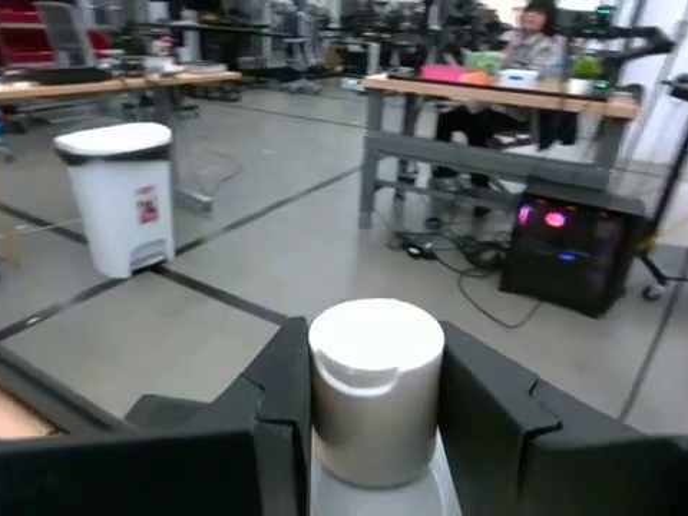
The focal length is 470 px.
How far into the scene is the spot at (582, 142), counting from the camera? Approximately 2.382 meters.
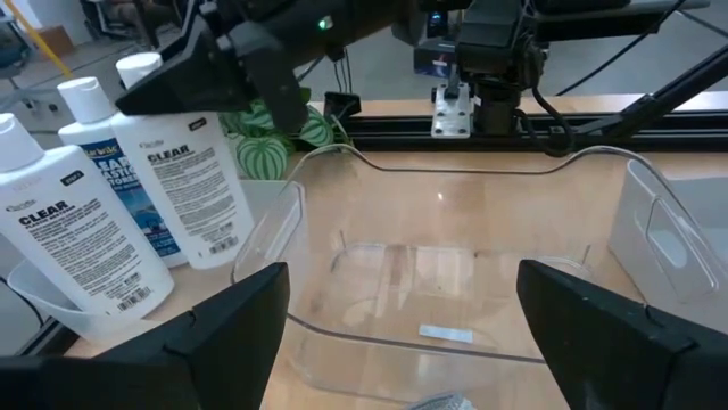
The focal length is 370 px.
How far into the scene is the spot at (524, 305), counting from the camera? Approximately 0.104 meters.
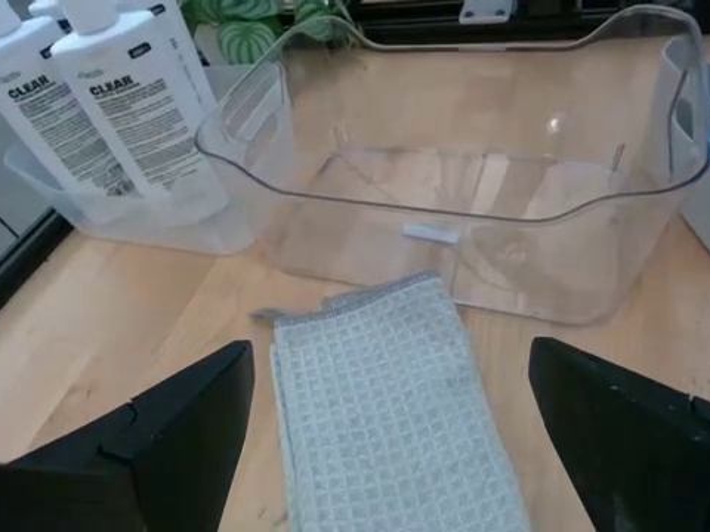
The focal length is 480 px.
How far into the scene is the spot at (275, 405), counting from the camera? Approximately 0.256 meters.
